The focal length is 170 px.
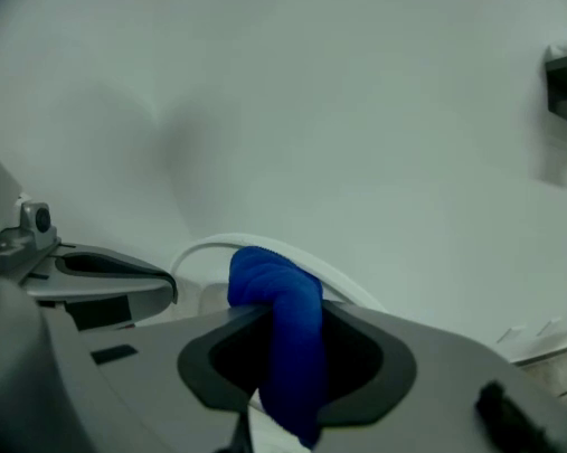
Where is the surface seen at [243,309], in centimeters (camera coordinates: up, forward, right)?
(-4.6, 9.0, -2.3)

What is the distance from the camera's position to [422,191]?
22.7 centimetres

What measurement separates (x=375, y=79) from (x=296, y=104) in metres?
0.147

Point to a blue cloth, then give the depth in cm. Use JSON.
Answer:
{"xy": [289, 346], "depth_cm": 8.8}

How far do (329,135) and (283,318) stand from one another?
285mm

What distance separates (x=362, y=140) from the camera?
9.73 inches

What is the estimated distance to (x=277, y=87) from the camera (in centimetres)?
27.5

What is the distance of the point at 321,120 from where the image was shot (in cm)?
26.4

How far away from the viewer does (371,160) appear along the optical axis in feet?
0.814

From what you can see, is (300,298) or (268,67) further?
(268,67)

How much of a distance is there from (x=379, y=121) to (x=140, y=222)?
0.754 metres

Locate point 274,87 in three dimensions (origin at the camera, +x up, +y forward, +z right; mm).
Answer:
(275, 277, -22)

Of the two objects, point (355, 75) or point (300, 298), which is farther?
point (355, 75)

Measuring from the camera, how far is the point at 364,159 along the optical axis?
252 mm

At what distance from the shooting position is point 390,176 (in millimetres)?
241

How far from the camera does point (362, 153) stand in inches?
9.89

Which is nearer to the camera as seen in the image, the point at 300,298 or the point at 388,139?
the point at 300,298

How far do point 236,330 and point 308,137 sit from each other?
0.989 feet
